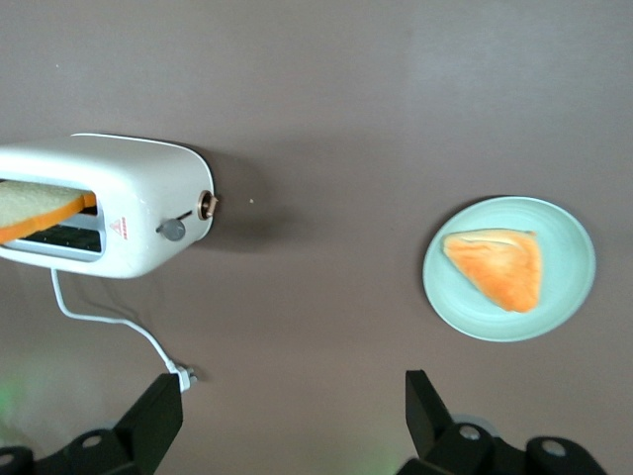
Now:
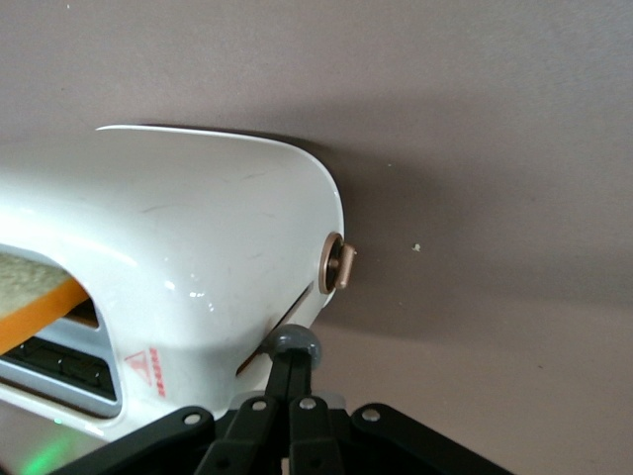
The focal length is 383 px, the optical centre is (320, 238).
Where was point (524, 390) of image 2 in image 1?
[309, 275]
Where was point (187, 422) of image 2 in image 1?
on the gripper
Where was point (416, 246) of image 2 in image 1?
[251, 200]
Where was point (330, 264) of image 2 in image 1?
[204, 206]
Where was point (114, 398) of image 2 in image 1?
[99, 249]
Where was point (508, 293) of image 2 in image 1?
[295, 222]
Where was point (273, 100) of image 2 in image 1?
[177, 125]
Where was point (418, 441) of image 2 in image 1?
on the gripper
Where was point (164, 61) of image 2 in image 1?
[116, 101]
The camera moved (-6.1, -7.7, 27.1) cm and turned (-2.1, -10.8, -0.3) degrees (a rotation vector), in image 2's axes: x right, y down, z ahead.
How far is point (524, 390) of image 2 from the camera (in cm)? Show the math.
In image 1: (309, 275)
Lens distortion: small
With the camera's turn undone = (309, 275) rotated by (2.1, 10.8, 0.3) degrees = (381, 261)
Shift in x = 381 − 524 = -143 px
Pixels from centre = 381 − 320 = 61 px
Depth = (focal length × move right − pixels from centre × move ahead) / shift = (383 × (-6.1) − 61 × 27.1) / (-143) = (-2336.3 − 1653.1) / (-143) = -3989.4 / (-143) = 27.9 cm
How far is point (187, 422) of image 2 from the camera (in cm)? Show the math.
In image 1: it moves with the camera, so can't triangulate
Depth by eye ≈ 10.3 cm
